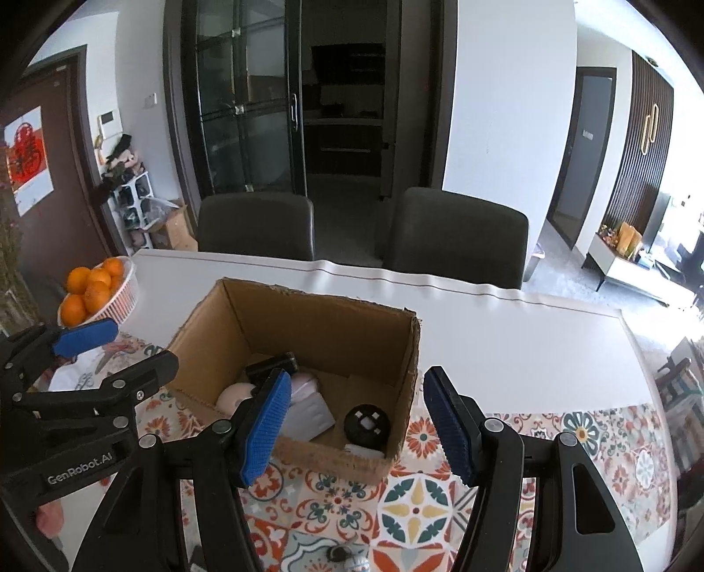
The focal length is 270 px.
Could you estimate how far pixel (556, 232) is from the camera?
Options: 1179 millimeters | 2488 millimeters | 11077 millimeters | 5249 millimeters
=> 2488 millimeters
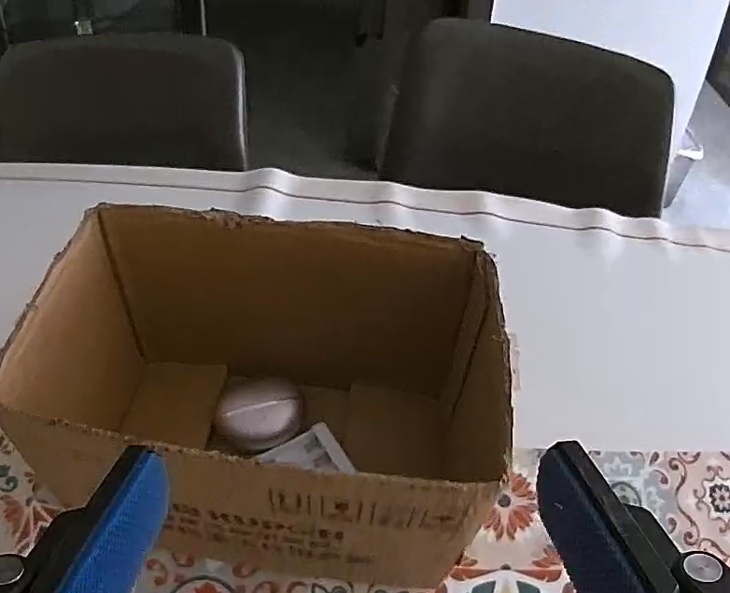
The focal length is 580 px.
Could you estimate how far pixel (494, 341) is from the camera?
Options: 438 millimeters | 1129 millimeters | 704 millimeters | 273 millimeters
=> 273 millimeters
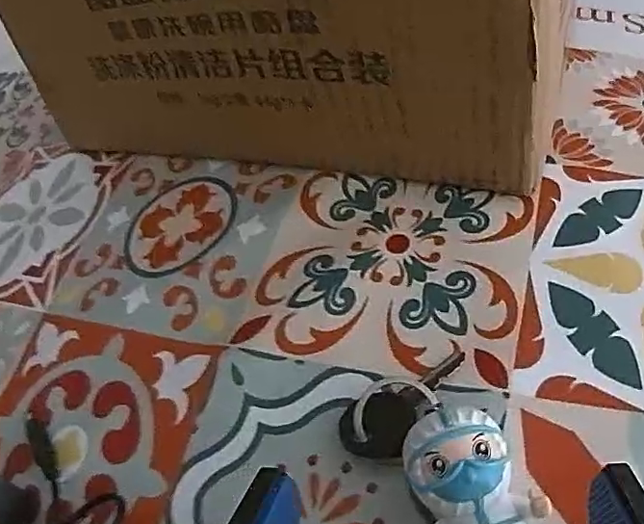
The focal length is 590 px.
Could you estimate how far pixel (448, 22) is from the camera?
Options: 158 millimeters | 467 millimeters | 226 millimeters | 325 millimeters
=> 158 millimeters
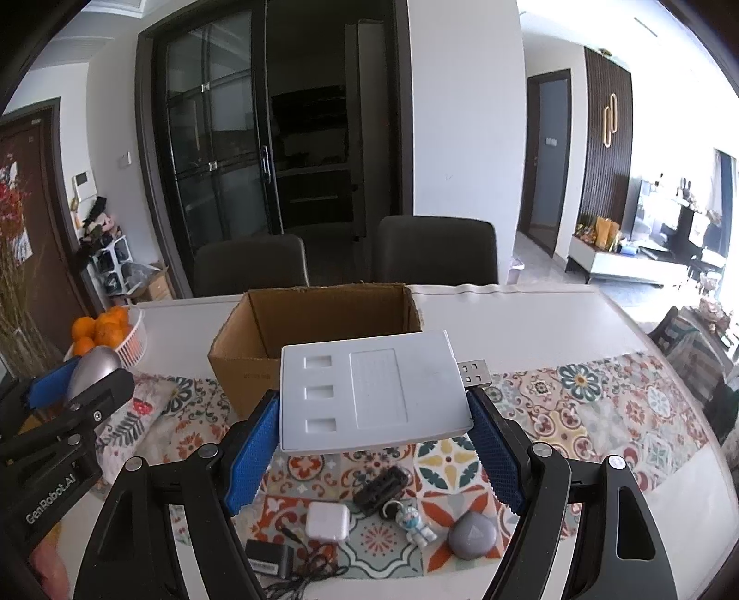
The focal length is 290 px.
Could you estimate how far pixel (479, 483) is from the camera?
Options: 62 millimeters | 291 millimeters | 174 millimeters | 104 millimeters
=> 291 millimeters
